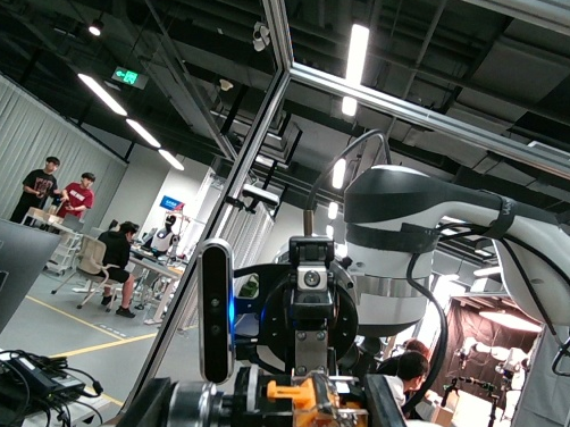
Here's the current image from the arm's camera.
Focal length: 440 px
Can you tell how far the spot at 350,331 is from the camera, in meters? 0.319
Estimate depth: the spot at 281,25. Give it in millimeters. 1266
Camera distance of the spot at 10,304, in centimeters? 101.2
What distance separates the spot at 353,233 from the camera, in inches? 18.9
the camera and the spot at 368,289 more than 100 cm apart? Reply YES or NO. NO
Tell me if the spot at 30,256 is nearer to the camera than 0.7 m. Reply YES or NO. NO
